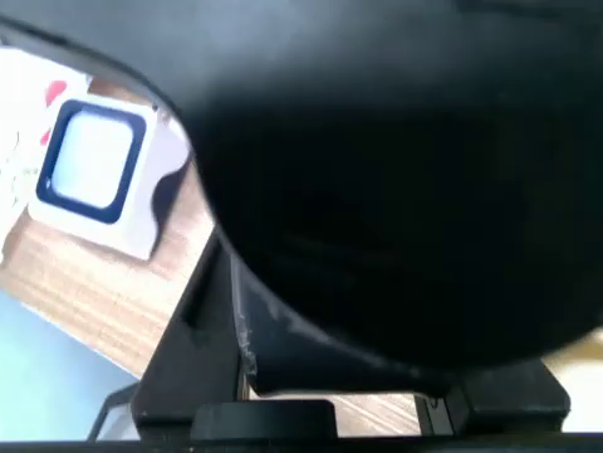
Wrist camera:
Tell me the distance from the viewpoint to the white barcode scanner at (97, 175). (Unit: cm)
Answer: approx. 30.5 centimetres
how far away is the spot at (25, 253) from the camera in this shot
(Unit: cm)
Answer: approx. 36.5 centimetres
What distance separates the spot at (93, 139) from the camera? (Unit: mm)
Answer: approx. 311 millimetres
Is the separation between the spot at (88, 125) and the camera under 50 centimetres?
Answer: yes
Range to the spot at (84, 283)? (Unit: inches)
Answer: approx. 13.7 inches
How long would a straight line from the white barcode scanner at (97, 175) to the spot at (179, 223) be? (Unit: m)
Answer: approx. 0.075 metres
